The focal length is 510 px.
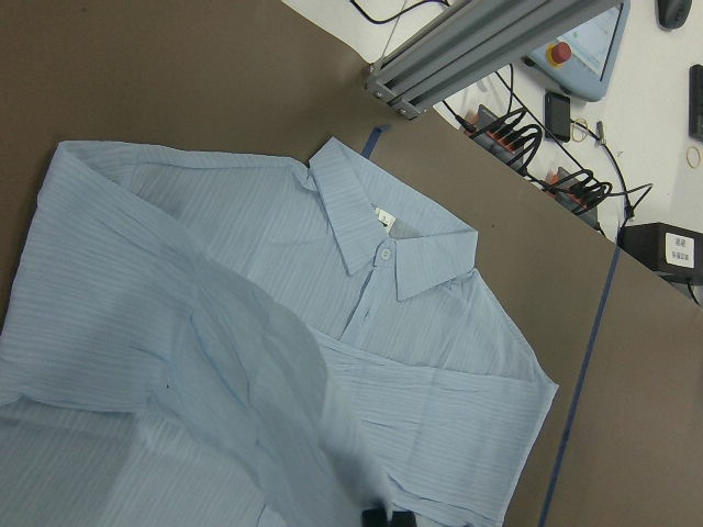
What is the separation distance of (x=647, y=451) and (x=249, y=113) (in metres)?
0.709

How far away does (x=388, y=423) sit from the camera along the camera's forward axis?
52.6 centimetres

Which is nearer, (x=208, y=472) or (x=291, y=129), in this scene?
(x=208, y=472)

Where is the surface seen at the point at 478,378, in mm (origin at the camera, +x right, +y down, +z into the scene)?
(145, 129, 588)

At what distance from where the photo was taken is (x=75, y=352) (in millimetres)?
397

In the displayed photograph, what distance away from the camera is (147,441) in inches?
16.42

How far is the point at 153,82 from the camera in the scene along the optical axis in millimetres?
437

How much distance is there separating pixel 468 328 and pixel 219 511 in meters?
0.319

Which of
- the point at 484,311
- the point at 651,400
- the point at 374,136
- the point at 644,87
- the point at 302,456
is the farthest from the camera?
the point at 644,87

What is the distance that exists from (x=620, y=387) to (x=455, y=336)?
0.992 feet

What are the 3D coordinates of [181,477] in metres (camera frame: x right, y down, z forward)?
(-0.143, 0.177, 0.428)

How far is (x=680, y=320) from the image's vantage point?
2.583 feet

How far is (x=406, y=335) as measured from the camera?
0.545 m

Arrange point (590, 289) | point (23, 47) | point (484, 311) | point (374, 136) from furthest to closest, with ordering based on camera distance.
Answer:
point (590, 289) → point (484, 311) → point (374, 136) → point (23, 47)

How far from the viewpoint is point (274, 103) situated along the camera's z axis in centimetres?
48.9

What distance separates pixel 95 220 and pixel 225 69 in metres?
0.179

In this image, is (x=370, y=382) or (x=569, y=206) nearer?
(x=370, y=382)

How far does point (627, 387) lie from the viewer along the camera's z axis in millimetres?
718

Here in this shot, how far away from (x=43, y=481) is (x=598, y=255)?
678 mm

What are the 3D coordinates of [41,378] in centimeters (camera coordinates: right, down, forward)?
(-23.5, 8.4, 38.4)

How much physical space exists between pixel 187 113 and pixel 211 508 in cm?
34.4

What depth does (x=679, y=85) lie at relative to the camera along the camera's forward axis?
993 millimetres

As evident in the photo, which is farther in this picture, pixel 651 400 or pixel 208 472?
pixel 651 400
